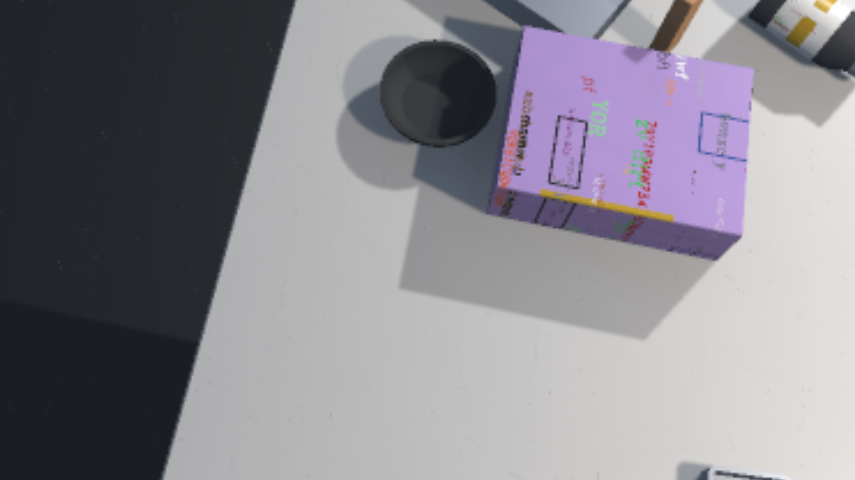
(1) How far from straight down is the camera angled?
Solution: 19 deg.
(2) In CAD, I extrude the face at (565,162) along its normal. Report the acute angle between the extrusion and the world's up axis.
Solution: 0 deg.
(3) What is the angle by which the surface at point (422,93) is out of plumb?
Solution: 90 deg.
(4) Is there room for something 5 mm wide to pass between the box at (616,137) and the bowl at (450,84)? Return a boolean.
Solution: True
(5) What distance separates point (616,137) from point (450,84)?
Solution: 128 mm.
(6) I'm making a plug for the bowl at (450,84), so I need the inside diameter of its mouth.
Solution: 74 mm.
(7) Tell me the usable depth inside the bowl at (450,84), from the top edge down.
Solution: 19 mm.
